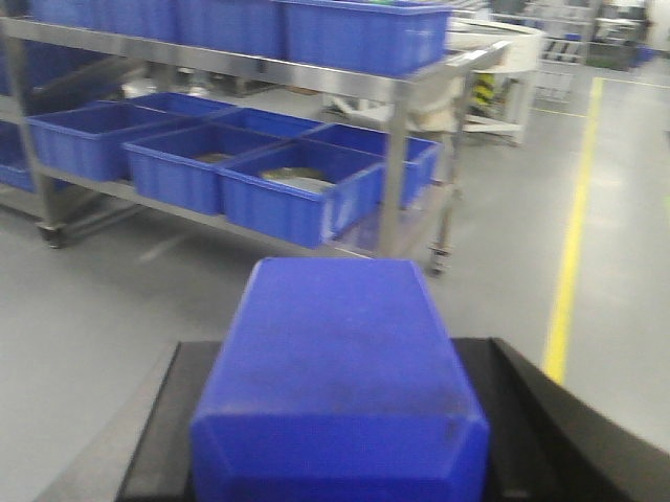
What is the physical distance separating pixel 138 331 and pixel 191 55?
3.075ft

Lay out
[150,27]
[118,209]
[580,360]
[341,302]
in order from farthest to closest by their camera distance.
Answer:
1. [118,209]
2. [580,360]
3. [150,27]
4. [341,302]

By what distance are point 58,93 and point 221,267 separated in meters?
0.889

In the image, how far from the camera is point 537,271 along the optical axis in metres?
2.253

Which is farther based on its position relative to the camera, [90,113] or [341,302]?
[90,113]

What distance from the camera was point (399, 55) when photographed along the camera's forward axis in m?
1.097

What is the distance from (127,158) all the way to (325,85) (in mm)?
847

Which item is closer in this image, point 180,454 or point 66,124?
point 180,454

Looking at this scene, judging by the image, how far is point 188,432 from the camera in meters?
0.082

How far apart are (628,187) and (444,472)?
12.061 feet

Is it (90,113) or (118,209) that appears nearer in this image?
(90,113)

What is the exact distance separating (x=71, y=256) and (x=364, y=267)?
7.499ft

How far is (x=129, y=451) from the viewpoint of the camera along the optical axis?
79mm

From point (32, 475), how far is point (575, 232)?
2.415 meters

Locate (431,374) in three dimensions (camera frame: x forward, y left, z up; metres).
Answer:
(0.080, -0.015, -0.022)

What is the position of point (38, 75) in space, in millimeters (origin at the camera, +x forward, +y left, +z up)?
(1953, 1095, 585)

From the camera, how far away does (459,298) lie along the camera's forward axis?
80.13 inches

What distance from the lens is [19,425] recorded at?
1.407 metres

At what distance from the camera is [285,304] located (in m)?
0.101

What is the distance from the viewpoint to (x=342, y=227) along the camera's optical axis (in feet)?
4.595

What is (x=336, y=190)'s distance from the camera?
1308 millimetres

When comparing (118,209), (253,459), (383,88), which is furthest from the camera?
(118,209)

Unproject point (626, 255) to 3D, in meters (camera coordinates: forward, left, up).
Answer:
(2.435, -1.351, -0.103)
